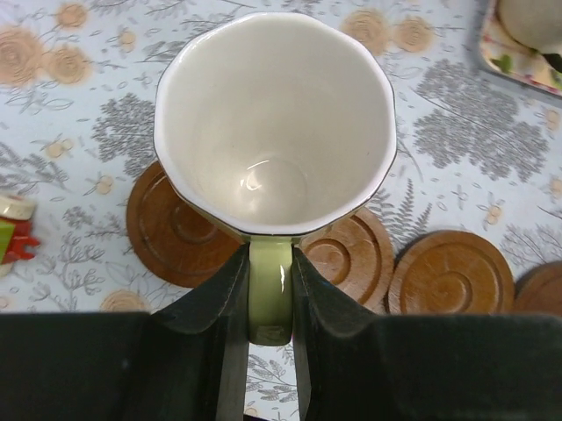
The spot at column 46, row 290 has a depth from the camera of 0.276 m.
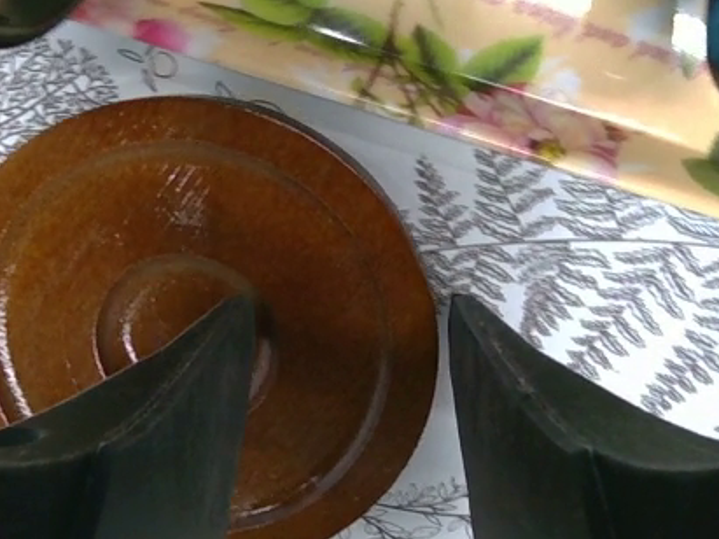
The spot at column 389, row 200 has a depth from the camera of 0.146 m.
